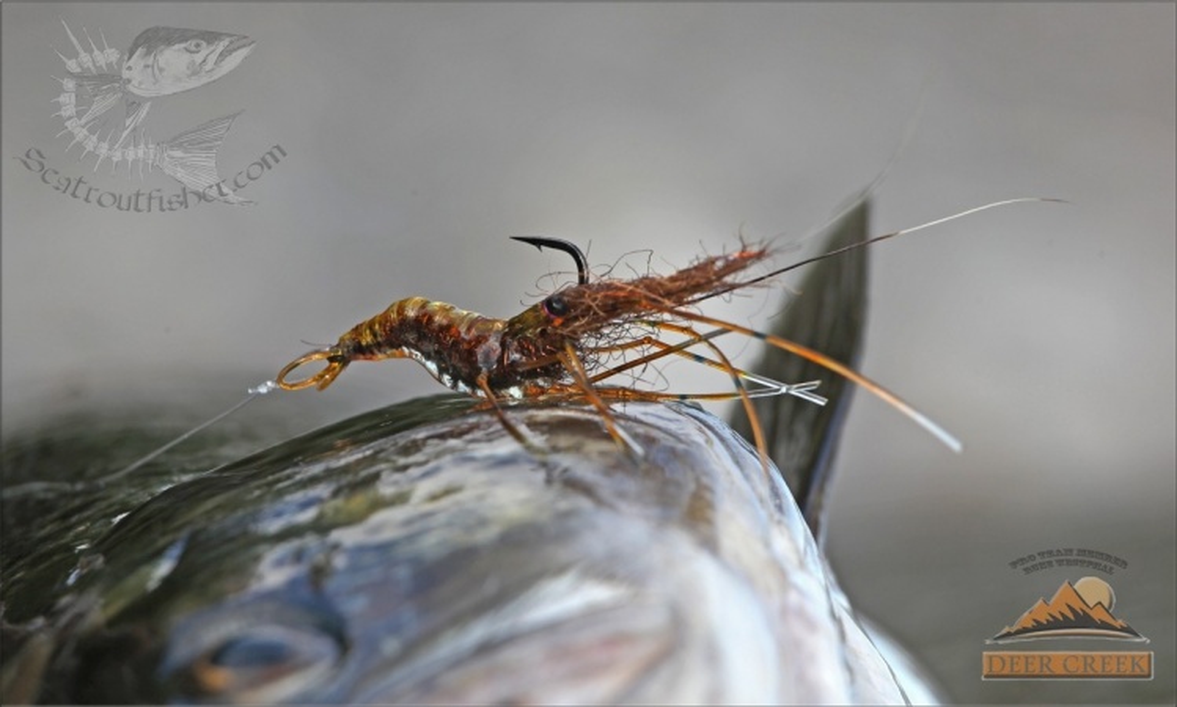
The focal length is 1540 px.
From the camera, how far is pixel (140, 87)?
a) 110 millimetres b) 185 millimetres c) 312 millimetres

b

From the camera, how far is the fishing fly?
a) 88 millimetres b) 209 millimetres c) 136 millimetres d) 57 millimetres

c

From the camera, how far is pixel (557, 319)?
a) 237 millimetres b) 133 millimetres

b

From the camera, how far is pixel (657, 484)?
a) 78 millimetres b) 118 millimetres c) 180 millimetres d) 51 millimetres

b

